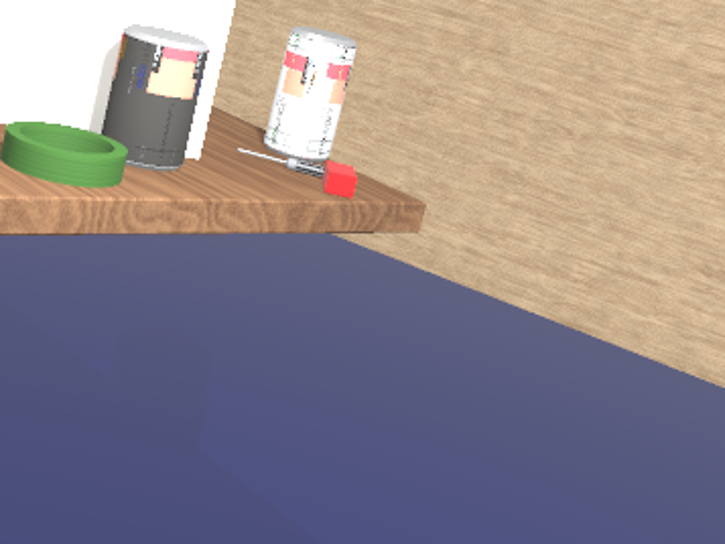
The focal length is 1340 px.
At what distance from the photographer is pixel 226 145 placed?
4.190 ft

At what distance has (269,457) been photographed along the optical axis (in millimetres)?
2872

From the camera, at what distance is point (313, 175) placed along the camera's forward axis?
1240 millimetres

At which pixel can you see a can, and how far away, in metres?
[155,96], 1.081 metres

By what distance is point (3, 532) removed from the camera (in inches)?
90.09

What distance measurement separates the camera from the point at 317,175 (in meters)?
1.238

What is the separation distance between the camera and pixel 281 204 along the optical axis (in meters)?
1.120
